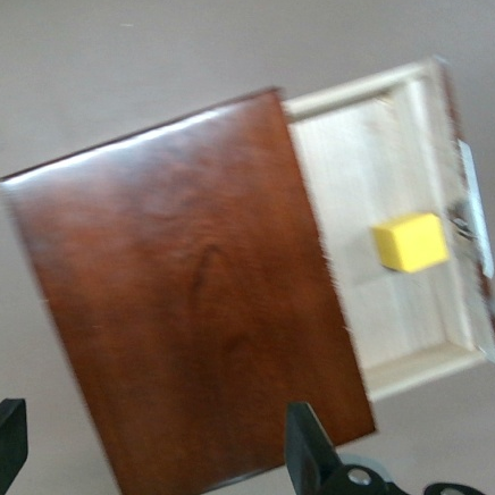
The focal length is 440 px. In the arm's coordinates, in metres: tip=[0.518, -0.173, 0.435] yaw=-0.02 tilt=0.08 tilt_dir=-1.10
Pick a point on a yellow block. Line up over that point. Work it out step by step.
Yellow block: at (410, 241)
Spot straight below the gripper: (164, 275)
Error right in the image ~ 0.254 m
Error up in the image ~ 0.015 m
Image right, in the arm's axes = (cos(yaw), sin(yaw)) = (cos(-0.02), sin(-0.02)) = (1.000, -0.020)
Image up, in the arm's axes = (-sin(yaw), cos(yaw)) = (0.020, 1.000)
Move = error right * image right + error up * image up = 0.254 * (1.000, -0.020) + 0.015 * (0.020, 1.000) = (0.254, 0.010) m
Target = tip + move = (0.518, -0.173) + (0.254, 0.010) = (0.772, -0.163) m
Distance to move = sqrt(0.254**2 + 0.010**2) = 0.254 m
Already lined up (within 0.02 m)? 0.254 >= 0.02, so no
